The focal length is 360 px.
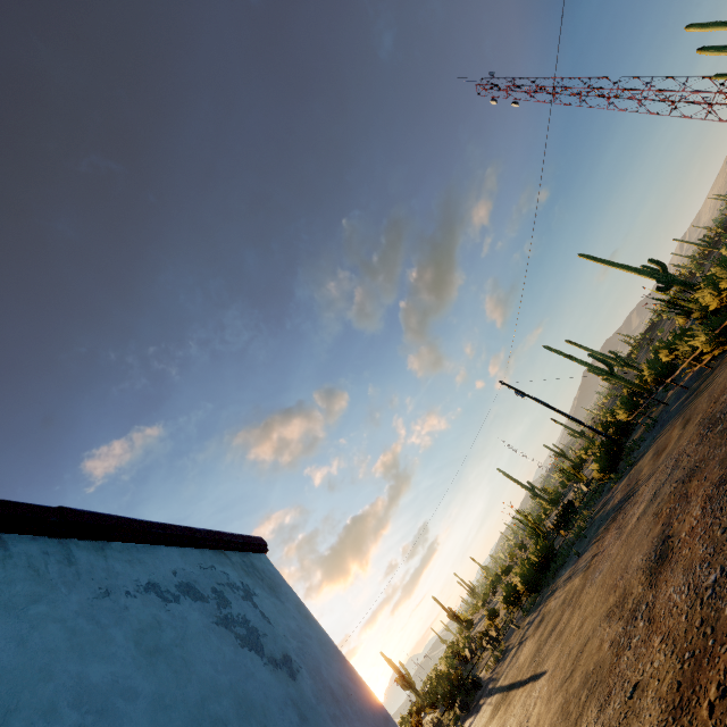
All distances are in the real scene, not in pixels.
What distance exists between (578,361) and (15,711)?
122 ft

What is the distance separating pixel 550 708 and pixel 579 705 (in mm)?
1898

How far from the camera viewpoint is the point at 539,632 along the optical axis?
1470 cm

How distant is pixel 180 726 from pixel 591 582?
1327 centimetres

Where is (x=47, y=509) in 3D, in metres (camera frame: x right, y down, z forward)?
(-2.59, 1.20, 2.98)

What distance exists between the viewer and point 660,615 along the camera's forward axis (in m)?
5.86

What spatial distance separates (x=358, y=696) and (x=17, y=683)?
3.35m

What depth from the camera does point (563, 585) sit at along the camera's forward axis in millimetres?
15953

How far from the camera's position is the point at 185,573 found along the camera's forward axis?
12.1ft

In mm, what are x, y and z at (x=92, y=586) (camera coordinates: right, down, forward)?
(-2053, 1691, 2754)

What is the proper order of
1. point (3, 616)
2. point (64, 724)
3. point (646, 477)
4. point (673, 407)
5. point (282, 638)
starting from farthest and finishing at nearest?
point (673, 407), point (646, 477), point (282, 638), point (3, 616), point (64, 724)

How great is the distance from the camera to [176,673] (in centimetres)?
263

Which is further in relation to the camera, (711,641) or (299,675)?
(711,641)

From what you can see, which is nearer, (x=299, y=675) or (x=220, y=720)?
(x=220, y=720)

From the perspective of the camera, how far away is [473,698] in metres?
19.6

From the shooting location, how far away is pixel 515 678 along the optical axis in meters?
13.7

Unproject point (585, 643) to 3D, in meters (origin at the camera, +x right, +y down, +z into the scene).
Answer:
(5.15, 6.49, 8.43)

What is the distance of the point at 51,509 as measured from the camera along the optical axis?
3012mm

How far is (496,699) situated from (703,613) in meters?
14.1

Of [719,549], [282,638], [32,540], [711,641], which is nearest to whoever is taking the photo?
[32,540]

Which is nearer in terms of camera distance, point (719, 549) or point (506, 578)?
point (719, 549)

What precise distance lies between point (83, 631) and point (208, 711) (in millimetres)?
1025

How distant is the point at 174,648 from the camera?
9.19 ft
